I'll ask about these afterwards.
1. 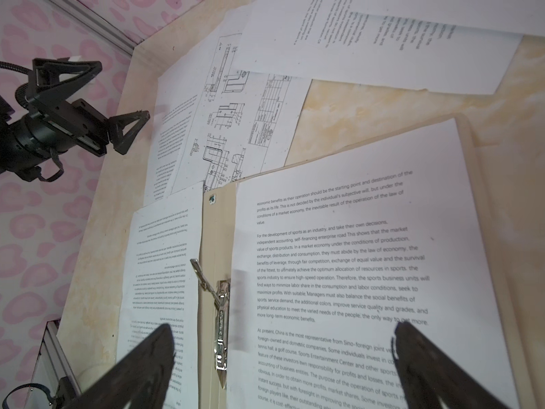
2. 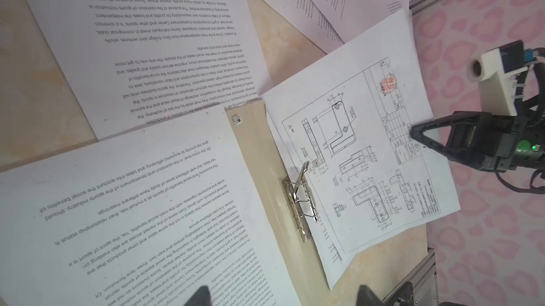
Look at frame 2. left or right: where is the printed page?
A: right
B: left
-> B
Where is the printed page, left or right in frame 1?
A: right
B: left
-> A
